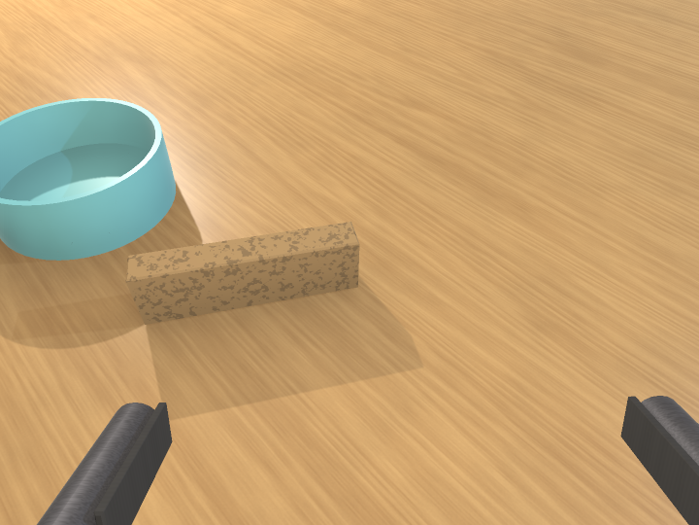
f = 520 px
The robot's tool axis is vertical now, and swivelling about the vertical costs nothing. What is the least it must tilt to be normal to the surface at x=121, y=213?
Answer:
89°
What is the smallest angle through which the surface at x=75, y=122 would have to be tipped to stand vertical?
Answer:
0°
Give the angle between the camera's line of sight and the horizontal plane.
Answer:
46°
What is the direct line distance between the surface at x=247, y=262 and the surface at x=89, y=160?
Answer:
15.7 cm
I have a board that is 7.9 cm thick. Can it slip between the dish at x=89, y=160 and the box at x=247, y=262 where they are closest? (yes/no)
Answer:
no
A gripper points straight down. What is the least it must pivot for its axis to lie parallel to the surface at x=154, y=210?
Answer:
1°
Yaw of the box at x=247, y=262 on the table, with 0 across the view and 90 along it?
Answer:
14°
